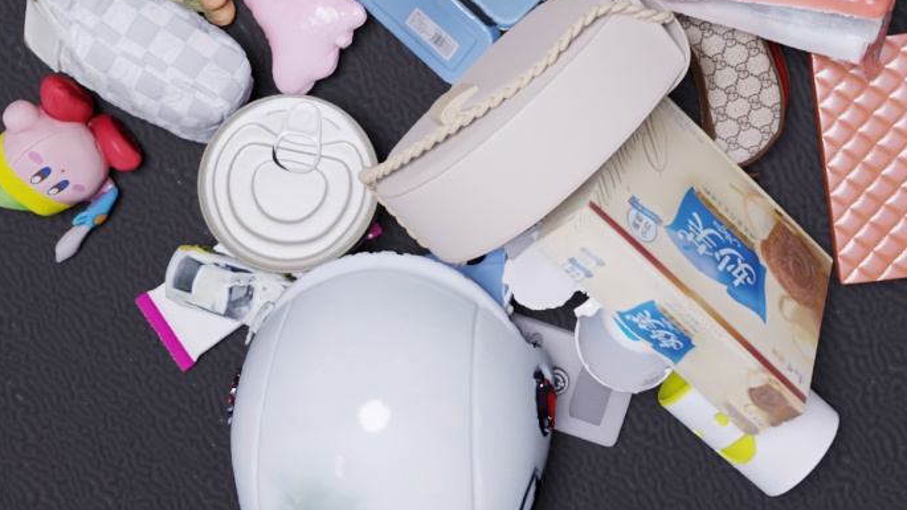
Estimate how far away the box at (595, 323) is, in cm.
86.8
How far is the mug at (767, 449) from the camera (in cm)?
89.2
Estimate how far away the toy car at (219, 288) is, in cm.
92.7
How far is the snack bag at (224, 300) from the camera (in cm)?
95.0
